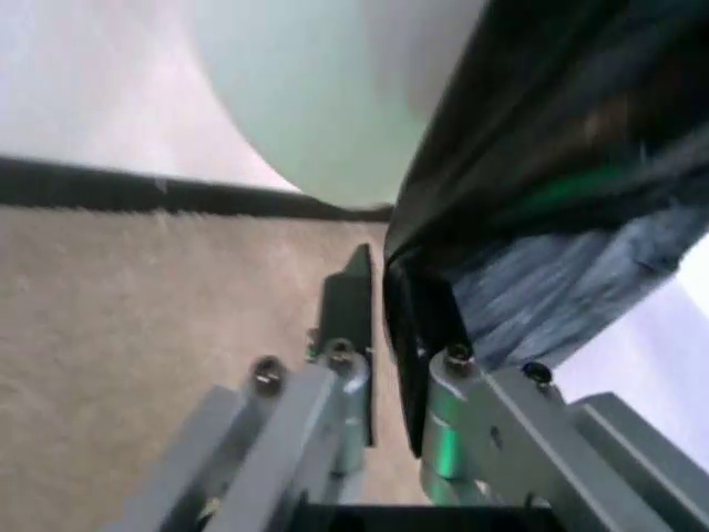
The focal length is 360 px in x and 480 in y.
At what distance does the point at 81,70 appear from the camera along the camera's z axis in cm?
37.0

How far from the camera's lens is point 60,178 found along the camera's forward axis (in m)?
0.427

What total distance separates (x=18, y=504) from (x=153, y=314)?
0.629 ft

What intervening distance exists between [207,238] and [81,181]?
0.175 m

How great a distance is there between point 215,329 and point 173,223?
14.8cm

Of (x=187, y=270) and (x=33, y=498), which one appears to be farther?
(x=187, y=270)

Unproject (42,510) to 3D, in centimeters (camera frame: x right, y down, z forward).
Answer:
(-26.5, 15.4, 30.5)

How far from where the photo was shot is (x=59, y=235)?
0.431 m

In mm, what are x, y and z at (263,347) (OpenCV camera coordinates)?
(-132, 87, 536)

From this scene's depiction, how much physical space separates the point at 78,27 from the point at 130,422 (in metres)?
0.304

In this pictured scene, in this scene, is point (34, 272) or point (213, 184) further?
point (213, 184)

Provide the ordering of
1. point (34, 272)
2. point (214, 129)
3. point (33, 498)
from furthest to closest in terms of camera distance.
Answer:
point (214, 129)
point (34, 272)
point (33, 498)

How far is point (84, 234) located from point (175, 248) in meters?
0.110

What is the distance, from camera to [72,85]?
375 millimetres

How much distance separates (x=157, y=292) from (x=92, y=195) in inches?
4.85

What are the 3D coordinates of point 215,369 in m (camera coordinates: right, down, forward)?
(-0.180, 0.098, 0.472)

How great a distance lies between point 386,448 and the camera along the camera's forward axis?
0.566m

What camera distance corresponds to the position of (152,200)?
0.516m

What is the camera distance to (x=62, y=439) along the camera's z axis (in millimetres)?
337

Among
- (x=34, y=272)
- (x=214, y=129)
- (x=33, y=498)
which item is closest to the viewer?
(x=33, y=498)

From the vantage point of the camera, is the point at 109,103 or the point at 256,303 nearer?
the point at 109,103

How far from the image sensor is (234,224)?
0.628m

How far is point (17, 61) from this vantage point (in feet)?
1.109
